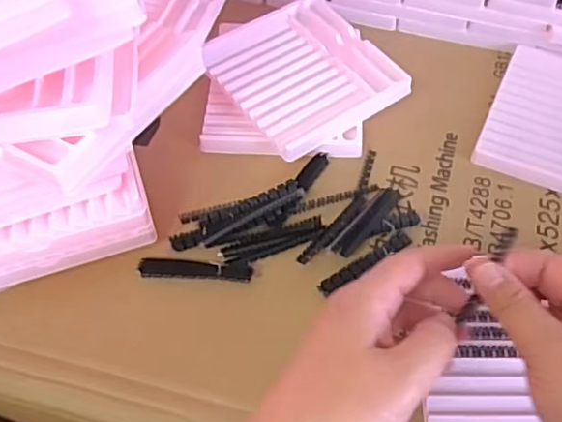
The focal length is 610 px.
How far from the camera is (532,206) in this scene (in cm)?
46.4

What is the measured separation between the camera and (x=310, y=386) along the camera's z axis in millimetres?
280

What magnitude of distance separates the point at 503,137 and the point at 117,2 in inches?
13.26

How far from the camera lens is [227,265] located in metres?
0.441

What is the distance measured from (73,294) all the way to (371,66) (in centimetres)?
29.9

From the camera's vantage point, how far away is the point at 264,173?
48.9cm

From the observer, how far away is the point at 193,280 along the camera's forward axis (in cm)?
43.9

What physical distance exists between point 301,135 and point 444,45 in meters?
0.198

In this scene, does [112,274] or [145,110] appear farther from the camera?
[112,274]

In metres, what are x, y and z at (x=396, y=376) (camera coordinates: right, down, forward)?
(0.053, 0.076, 0.277)

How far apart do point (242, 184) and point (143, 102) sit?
12.6cm

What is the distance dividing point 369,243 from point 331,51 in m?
0.188

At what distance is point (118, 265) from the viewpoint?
1.459 ft

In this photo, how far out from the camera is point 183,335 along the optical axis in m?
0.420

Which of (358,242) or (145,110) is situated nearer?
(145,110)

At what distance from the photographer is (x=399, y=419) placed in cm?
27.8

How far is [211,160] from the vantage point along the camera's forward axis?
1.648 feet

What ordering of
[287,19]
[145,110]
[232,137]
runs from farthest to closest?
[287,19] > [232,137] > [145,110]

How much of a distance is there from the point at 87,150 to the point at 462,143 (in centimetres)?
30.3

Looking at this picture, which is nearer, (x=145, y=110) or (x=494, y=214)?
(x=145, y=110)

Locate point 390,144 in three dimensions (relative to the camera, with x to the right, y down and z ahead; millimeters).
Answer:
(93, -56, 506)

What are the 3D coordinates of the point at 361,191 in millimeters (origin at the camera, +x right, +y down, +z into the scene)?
(64, -16, 477)

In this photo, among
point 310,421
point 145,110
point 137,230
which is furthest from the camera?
point 137,230
